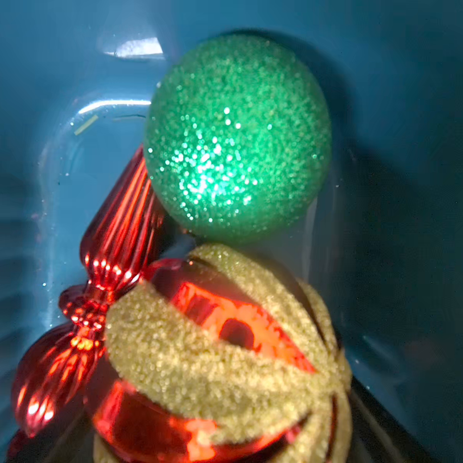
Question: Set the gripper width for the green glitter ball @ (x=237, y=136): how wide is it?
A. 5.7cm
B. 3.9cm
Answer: A. 5.7cm

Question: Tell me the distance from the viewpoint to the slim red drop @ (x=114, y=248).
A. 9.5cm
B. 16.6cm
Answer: A. 9.5cm

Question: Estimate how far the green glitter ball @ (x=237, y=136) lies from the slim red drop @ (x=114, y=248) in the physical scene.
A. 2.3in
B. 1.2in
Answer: A. 2.3in

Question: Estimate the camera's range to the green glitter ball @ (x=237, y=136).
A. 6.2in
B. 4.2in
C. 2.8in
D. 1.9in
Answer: C. 2.8in

